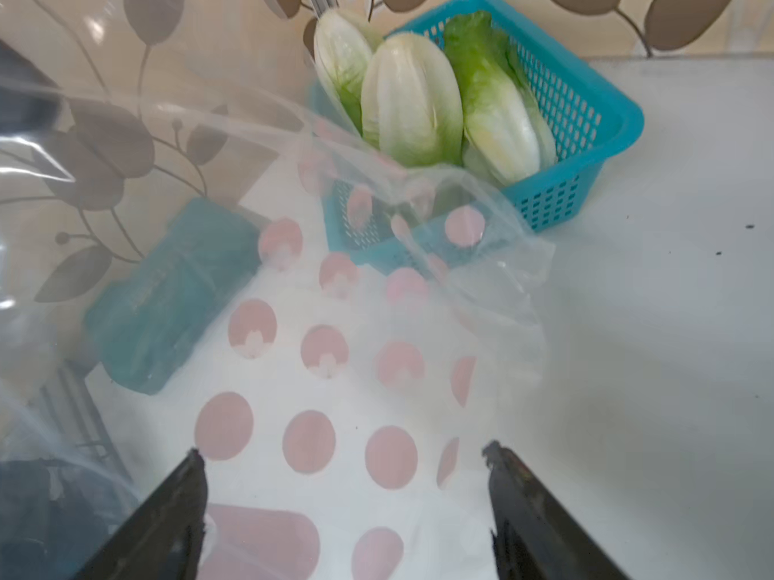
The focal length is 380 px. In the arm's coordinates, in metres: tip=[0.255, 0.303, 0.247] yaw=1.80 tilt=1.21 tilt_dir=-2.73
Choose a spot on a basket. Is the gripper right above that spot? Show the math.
Basket: at (596, 123)
Spot straight below the gripper: (495, 564)
Gap right in the picture ≈ 0.160 m
Gap up in the picture ≈ 0.266 m
Picture right, in the arm's axes = (cos(yaw), sin(yaw)) = (cos(1.80), sin(1.80)) = (-0.227, 0.974)
Picture up, in the arm's axes = (-sin(yaw), cos(yaw)) = (-0.974, -0.227)
Move = gap right · picture right + gap up · picture up = 0.160 · (-0.227, 0.974) + 0.266 · (-0.974, -0.227) = (-0.295, 0.095) m
Goal = tip + move = (0.255, 0.303) + (-0.295, 0.095) = (-0.040, 0.398) m
Length of the move = √((-0.295)² + 0.095²) = 0.310 m
Lined up (within 0.02 m)? 0.310 ≥ 0.02, so no
